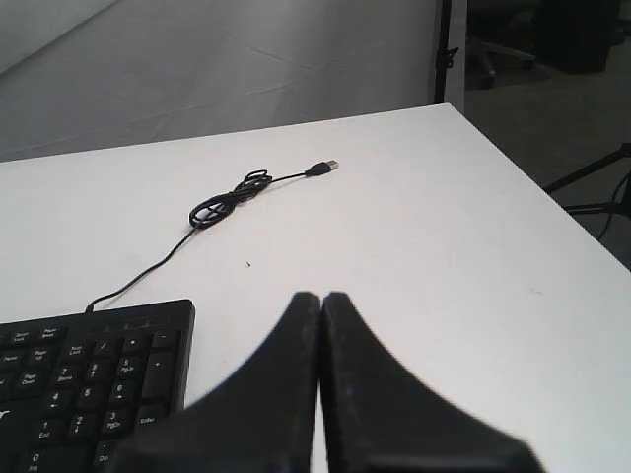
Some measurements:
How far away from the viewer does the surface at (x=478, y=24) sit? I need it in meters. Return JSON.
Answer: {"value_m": 2.66}
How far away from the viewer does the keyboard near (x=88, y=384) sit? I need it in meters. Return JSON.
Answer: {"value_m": 0.28}
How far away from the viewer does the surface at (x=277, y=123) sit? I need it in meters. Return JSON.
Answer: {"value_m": 1.06}
